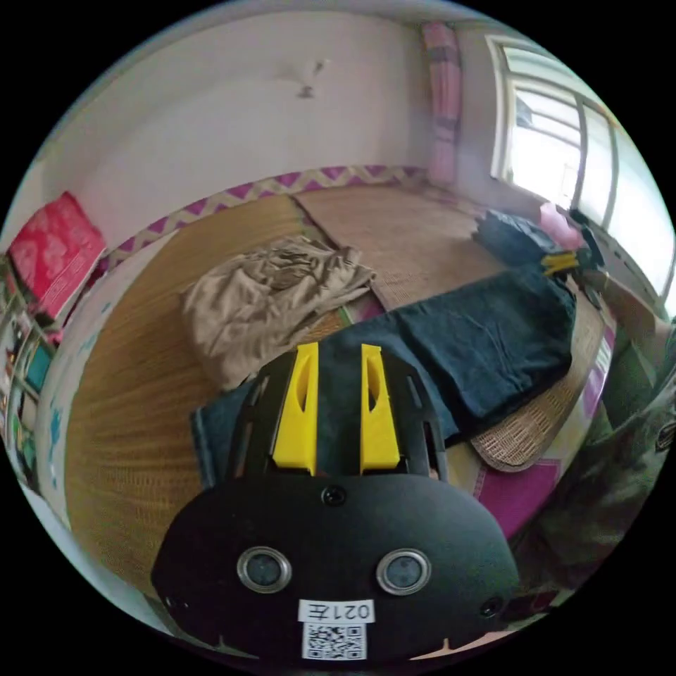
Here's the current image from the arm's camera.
**Range to the blue jeans near column 486, row 338?**
The range from the camera to the blue jeans near column 486, row 338 is 345mm.

**i need the depth for the crumpled khaki garment near column 267, row 296**
Seen from the camera, the crumpled khaki garment near column 267, row 296 lies at a depth of 399mm.

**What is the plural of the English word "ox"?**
Oxen

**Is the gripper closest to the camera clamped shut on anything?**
No, its two yellow fingers are open with a gap between them, over the dark blue cloth.

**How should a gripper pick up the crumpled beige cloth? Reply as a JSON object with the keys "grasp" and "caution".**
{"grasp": "pinch a raised fold and lift slowly", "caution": "avoid catching the mat underneath"}

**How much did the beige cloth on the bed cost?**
I can't tell what the beige cloth cost from a photo.

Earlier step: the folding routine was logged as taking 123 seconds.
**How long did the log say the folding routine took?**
The log said it took 123 seconds.

